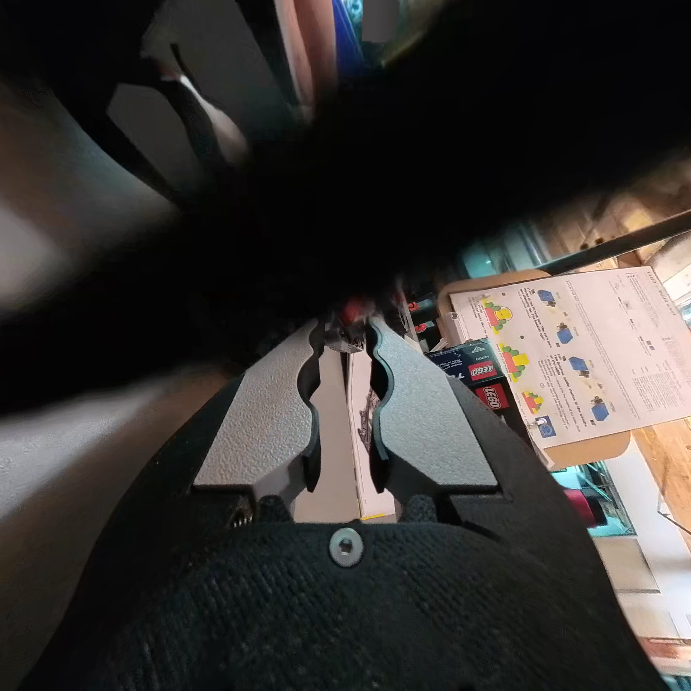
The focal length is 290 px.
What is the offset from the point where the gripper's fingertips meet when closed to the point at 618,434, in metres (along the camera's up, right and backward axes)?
(-0.154, 0.429, -0.302)

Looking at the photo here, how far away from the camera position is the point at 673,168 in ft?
11.995

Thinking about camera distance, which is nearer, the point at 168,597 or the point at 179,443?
the point at 168,597

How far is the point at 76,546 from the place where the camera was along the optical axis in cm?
8.3

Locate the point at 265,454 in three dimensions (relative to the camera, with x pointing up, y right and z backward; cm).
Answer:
(-2.6, -1.9, -6.9)

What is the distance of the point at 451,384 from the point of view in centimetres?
9.1

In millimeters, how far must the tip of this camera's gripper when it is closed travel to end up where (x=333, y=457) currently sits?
118

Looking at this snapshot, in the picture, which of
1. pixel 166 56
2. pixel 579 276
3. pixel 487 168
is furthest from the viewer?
pixel 579 276

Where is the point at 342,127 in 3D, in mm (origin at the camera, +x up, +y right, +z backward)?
(73, -1, -97)

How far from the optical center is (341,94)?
4.11 inches

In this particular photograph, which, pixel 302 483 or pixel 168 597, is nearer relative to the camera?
pixel 168 597

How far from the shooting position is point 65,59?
9.5 centimetres

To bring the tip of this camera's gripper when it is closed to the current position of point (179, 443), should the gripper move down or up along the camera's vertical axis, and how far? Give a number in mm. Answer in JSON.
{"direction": "down", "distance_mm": 39}

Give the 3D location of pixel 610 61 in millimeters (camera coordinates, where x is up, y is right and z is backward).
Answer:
(42, 39, -43)

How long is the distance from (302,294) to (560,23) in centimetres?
12.0

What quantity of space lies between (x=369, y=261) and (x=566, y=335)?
0.562 metres

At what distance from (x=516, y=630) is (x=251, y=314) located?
14.6cm

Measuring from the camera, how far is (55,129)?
0.115 metres

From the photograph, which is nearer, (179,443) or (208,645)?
(208,645)

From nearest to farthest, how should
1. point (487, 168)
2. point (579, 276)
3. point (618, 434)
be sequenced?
point (487, 168), point (618, 434), point (579, 276)

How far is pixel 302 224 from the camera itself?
0.114 meters

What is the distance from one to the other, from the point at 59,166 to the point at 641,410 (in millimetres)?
707

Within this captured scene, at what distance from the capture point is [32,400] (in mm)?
85

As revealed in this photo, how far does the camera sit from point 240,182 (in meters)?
0.112

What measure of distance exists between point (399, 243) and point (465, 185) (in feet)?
0.072

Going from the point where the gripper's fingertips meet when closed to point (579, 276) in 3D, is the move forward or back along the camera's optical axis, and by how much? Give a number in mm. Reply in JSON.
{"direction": "forward", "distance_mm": 395}

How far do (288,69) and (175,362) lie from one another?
0.377 feet
